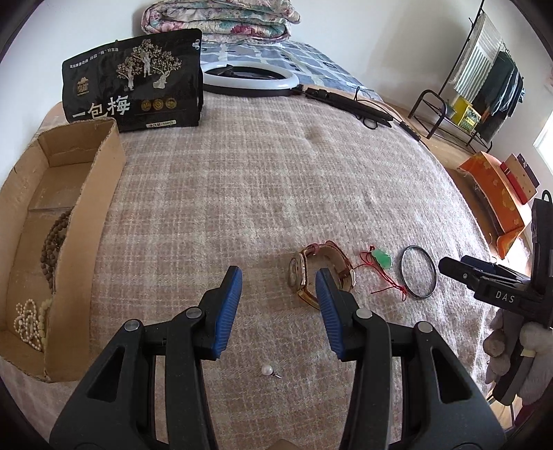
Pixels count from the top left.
The red strap near (333, 257) sits 19.2 cm from the camera.
Pixel (206, 383) has a depth from the camera of 11.8 cm.
Measured from the camera, the small pearl stud near (267, 370) is 13.1 cm away.
By my estimate, the black snack bag near (133, 81) is 19.6 cm from the camera.
Given pixel (410, 105) and pixel (176, 174), the farther one from the lens is pixel (410, 105).
The distance from the camera to pixel (218, 249) comes out to 18.3 cm.
